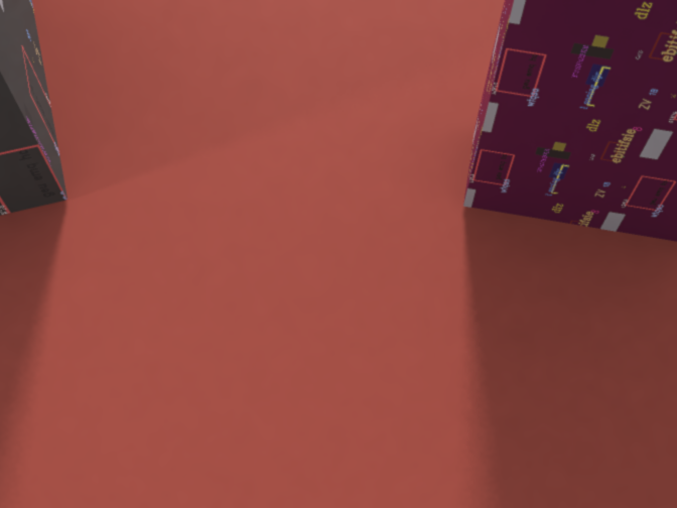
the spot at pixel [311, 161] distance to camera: 37.4 cm
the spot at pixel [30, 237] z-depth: 36.0 cm
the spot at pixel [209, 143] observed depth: 37.8 cm
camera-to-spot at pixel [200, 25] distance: 40.3 cm
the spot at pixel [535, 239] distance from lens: 36.0 cm
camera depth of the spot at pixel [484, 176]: 34.3 cm
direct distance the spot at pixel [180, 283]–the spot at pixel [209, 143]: 6.0 cm
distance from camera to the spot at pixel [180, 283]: 35.2 cm
